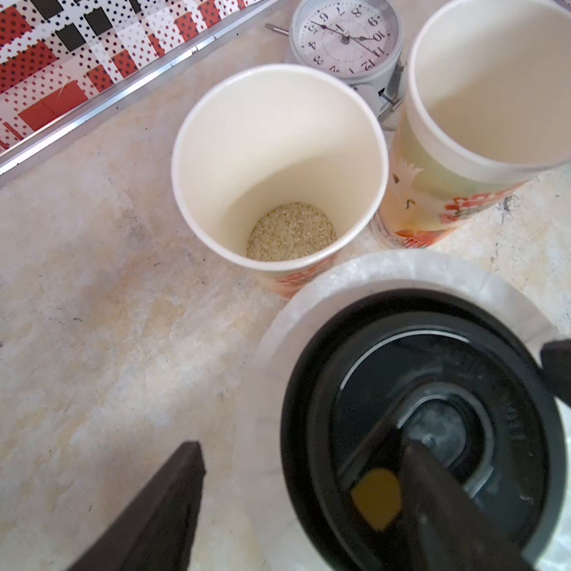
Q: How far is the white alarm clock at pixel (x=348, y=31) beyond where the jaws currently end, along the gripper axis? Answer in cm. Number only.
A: 30.5
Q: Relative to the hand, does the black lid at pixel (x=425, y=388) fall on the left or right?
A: right
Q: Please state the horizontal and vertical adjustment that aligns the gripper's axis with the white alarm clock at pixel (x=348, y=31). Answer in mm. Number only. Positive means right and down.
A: +47, -132
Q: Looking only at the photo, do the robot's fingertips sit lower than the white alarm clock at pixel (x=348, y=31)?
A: yes
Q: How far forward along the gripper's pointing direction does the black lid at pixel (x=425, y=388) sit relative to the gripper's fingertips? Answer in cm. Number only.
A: 1.1
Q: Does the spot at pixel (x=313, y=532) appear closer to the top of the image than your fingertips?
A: no
